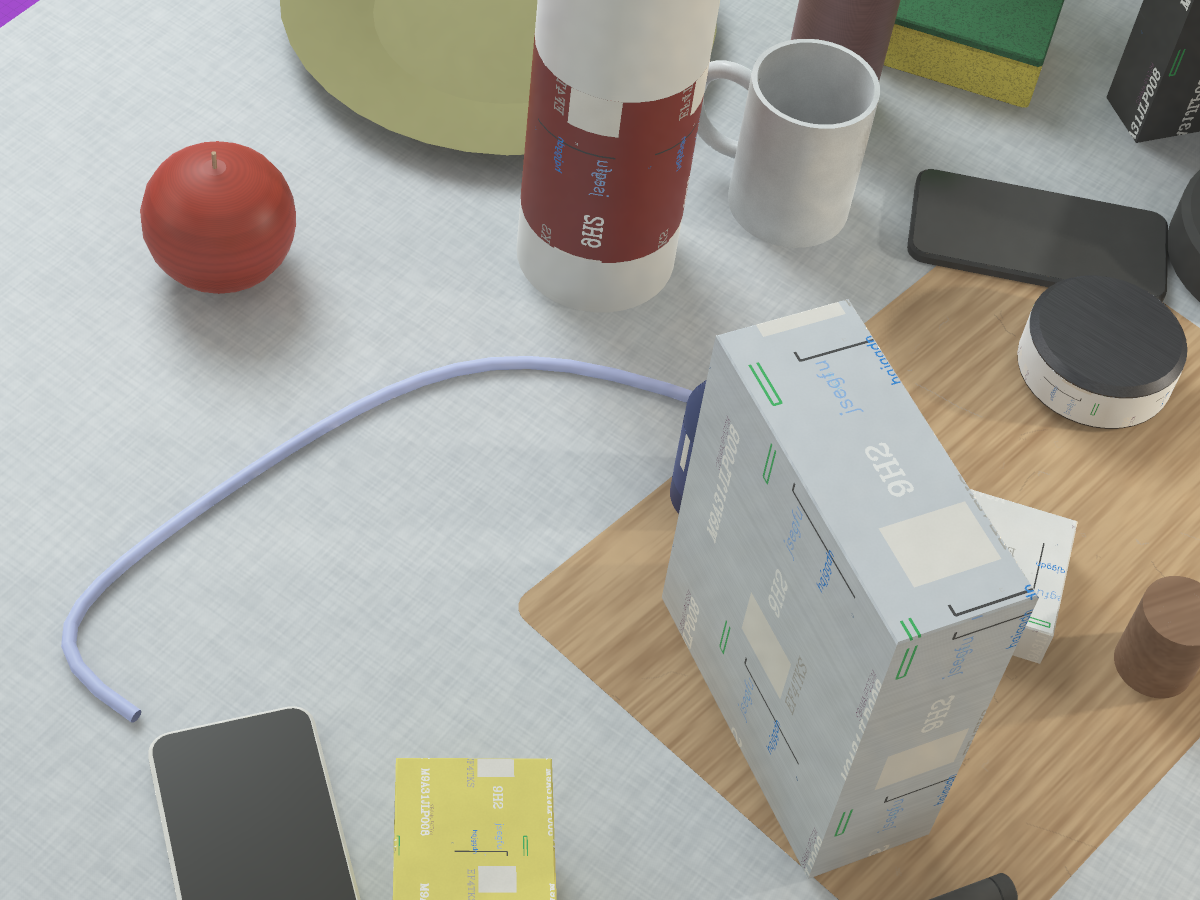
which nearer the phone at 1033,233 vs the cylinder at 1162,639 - the cylinder
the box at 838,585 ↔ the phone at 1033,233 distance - 43.7 cm
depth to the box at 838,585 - 82.5 cm
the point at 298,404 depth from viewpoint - 108.4 cm
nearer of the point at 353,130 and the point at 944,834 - the point at 944,834
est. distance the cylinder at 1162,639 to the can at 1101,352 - 18.5 cm
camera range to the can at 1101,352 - 110.9 cm
